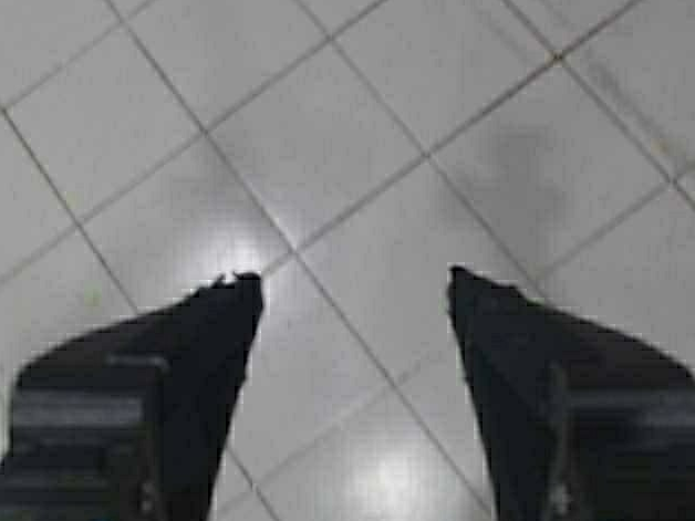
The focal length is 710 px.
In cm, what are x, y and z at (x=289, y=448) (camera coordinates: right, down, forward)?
(-9.3, 30.2, 116.3)

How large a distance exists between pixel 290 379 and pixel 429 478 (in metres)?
0.272

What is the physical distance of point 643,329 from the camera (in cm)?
110.2

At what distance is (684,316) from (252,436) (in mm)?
709

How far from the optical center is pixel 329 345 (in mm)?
1181

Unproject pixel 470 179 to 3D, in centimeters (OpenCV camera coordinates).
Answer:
(20.4, -13.4, 118.0)

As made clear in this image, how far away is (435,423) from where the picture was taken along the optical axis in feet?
3.735

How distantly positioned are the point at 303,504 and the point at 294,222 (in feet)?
1.495

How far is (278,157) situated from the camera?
1.235 meters

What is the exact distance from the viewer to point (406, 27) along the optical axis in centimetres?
123.1

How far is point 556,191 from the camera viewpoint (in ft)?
3.787

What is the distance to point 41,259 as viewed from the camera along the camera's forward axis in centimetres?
127.4

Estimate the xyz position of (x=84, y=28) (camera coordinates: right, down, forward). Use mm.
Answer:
(-480, -426, 1325)

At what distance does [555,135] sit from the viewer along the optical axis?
3.828 feet

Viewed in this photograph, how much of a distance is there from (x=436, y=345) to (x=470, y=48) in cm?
50.8

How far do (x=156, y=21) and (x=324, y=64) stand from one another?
32.3cm

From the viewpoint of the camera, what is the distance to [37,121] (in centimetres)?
131.5

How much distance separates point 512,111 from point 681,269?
1.217ft
